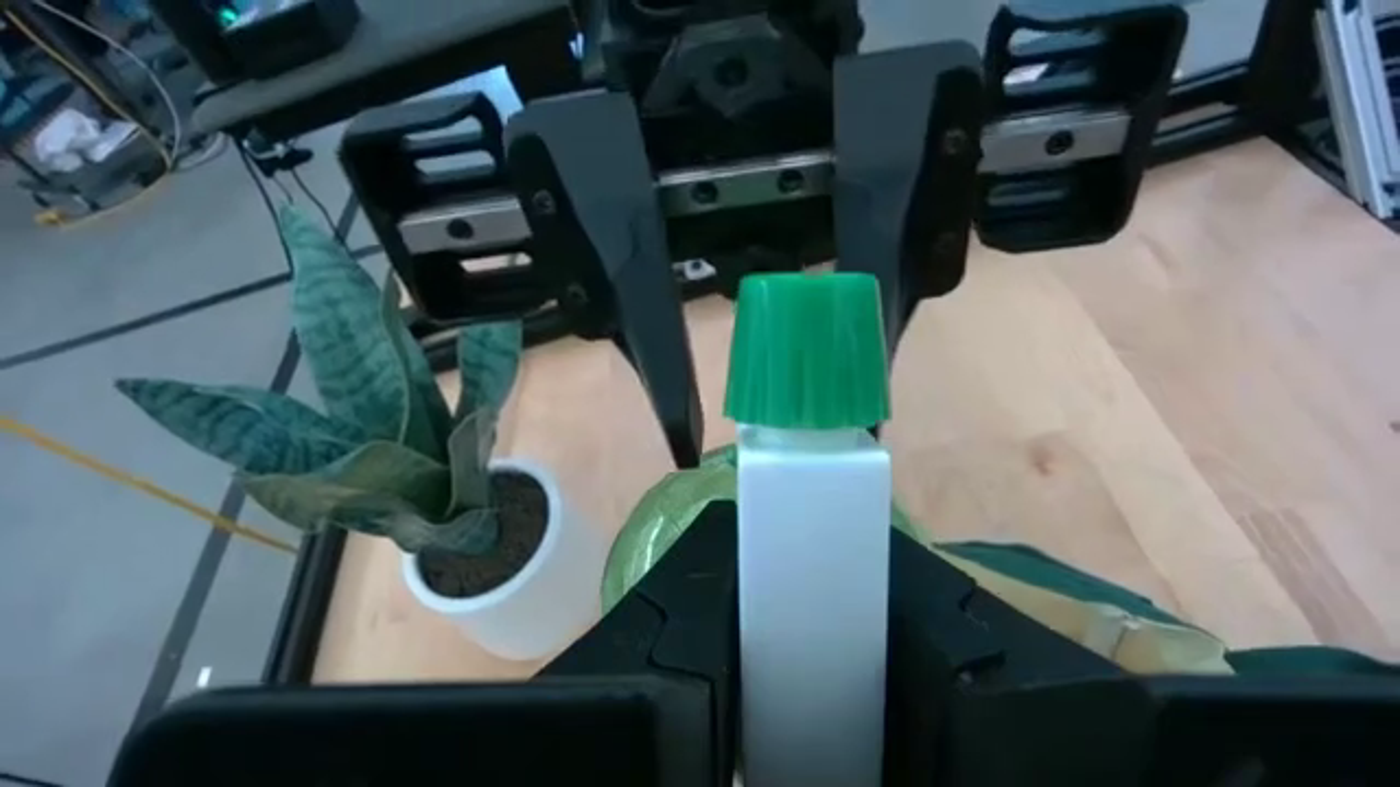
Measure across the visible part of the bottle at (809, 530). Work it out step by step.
Physical span ≈ 1.5 cm
Endpoints: (737, 532), (890, 528)
Span in pixels = √((890 - 737)² + (532 - 528)²) = 153 px
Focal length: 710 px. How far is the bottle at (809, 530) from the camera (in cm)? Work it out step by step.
Distance = focal length · physical span / span in pixels = 710 · 1.5 / 153 = 7.0 cm
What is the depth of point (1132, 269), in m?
0.468
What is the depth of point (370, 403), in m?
0.334
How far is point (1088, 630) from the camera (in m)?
0.194
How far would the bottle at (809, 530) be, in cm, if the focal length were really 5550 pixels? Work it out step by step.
Distance = focal length · physical span / span in pixels = 5550 · 1.5 / 153 = 54.4 cm
